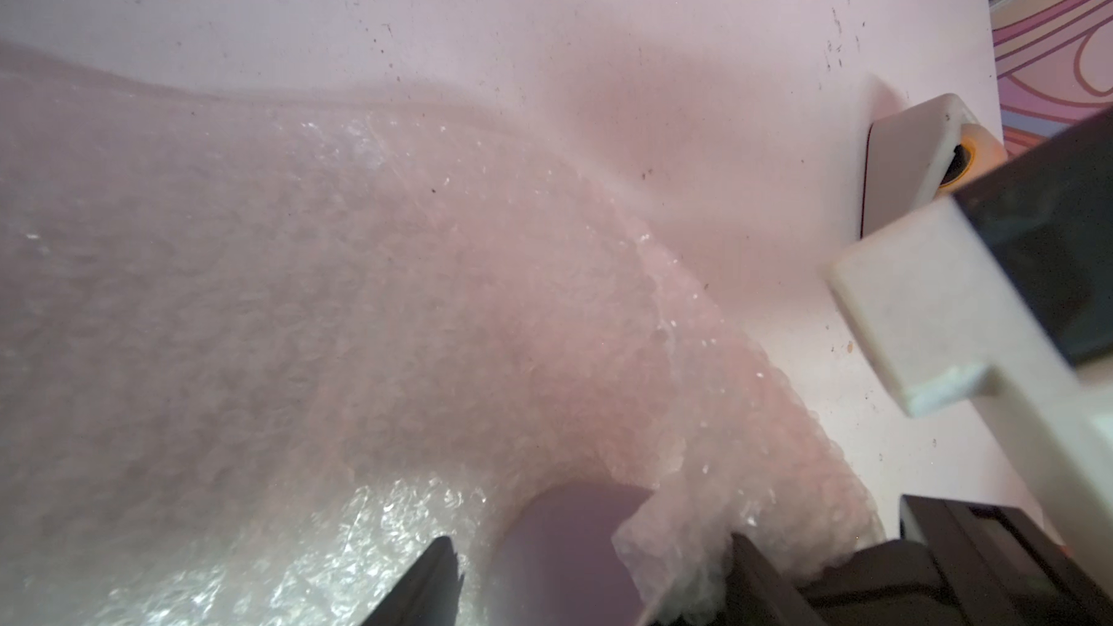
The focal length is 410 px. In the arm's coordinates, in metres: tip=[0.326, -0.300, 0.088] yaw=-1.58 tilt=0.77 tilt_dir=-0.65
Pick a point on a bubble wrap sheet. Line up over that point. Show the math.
Bubble wrap sheet: at (340, 326)
Going straight down, the gripper lands at: (491, 493)
Error right in the picture ≈ -0.053 m
Error up in the picture ≈ 0.056 m
Picture right, in the arm's axes = (cos(yaw), sin(yaw)) = (cos(-1.58), sin(-1.58)) = (-0.009, -1.000)
Picture up, in the arm's axes = (-sin(yaw), cos(yaw)) = (1.000, -0.009)
Move = error right × picture right + error up × picture up = -0.053 × (-0.009, -1.000) + 0.056 × (1.000, -0.009) = (0.056, 0.052) m
Target = tip + move = (0.326, -0.300) + (0.056, 0.052) = (0.382, -0.248) m
Length of the move = √(0.056² + 0.052²) = 0.076 m
Lined up before the move (within 0.02 m)? 0.076 ≥ 0.02, so no
